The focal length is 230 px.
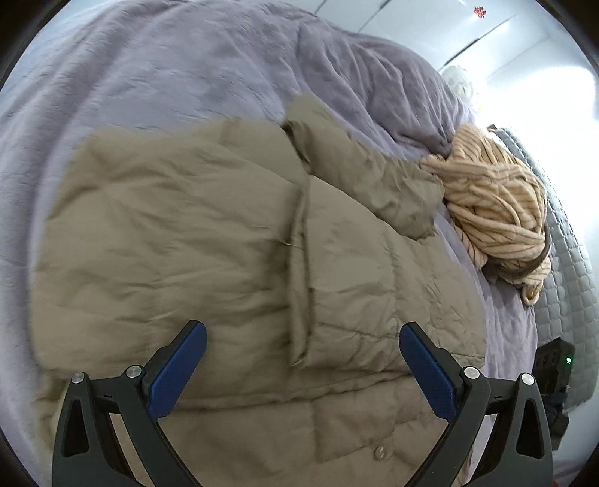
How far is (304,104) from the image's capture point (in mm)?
205

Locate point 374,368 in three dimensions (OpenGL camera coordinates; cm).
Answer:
(5.5, -8.5, -15.4)

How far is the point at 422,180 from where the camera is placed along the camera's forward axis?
0.272 metres

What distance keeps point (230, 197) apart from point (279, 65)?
0.322 metres

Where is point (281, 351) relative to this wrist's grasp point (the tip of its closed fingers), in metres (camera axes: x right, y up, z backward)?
(-0.012, -0.023, 0.000)

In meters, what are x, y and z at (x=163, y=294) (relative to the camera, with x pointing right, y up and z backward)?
(-0.071, -0.020, -0.102)

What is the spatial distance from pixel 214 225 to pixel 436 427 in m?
0.312

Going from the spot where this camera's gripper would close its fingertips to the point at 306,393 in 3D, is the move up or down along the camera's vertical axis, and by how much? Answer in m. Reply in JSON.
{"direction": "down", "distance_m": 0.059}

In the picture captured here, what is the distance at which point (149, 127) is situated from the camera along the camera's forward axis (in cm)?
15.7

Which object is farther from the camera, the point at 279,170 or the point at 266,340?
the point at 279,170

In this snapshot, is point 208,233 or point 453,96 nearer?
point 208,233

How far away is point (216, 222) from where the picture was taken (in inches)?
5.07

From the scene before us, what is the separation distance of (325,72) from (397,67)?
260 mm

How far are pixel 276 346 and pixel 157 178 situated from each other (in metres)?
0.122

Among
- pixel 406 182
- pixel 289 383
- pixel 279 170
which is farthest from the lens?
pixel 406 182

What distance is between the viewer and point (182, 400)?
9.3 centimetres

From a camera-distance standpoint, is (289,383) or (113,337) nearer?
(113,337)

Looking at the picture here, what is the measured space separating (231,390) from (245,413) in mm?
20

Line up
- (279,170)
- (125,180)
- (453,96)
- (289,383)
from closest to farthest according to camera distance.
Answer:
(125,180) → (289,383) → (279,170) → (453,96)

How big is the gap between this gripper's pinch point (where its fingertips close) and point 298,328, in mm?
8

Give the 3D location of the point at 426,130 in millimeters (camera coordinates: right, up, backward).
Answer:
(322, 319, -465)

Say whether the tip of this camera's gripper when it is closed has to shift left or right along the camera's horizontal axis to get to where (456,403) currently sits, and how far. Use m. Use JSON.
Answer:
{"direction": "right", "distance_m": 0.052}

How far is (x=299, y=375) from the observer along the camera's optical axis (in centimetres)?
13.5

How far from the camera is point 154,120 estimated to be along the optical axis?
0.161m

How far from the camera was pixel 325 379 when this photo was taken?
0.144 m

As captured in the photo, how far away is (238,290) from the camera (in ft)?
0.423

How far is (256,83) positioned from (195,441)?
37.1 centimetres
